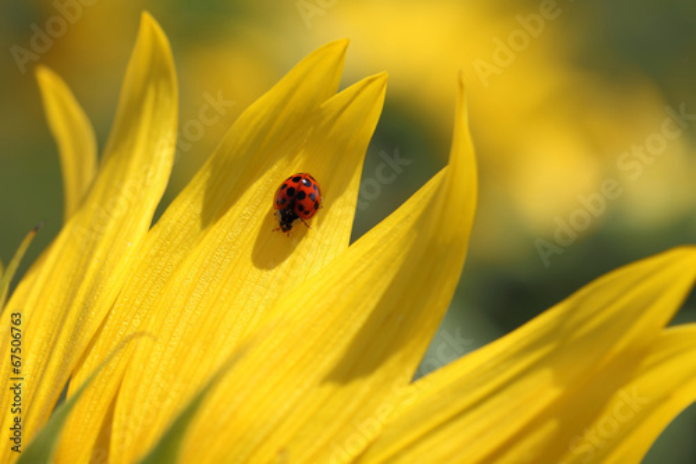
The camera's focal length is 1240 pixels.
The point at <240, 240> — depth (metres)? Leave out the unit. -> 0.145
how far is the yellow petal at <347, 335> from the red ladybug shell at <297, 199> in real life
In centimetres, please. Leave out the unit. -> 1.9
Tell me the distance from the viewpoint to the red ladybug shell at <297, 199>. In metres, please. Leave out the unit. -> 0.141
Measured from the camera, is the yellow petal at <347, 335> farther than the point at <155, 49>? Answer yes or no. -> no
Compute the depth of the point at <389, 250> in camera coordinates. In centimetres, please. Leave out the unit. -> 13.3
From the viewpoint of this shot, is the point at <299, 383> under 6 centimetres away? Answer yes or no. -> no
